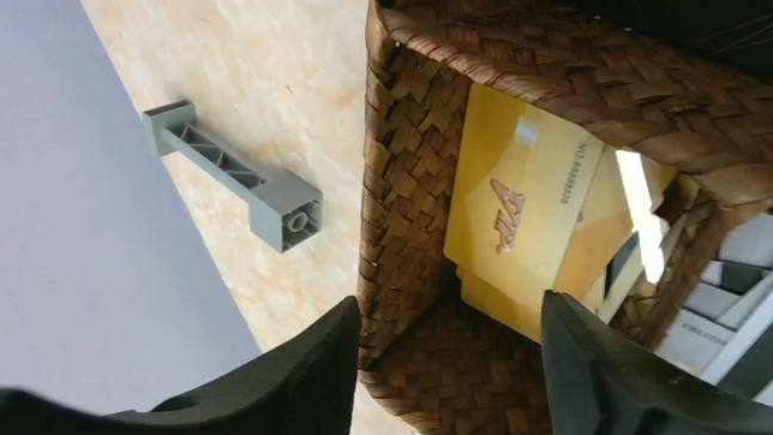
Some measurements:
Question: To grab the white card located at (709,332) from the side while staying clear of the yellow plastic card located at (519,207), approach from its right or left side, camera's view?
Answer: Right

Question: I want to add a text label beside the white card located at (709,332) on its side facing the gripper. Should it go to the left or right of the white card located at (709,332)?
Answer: Left

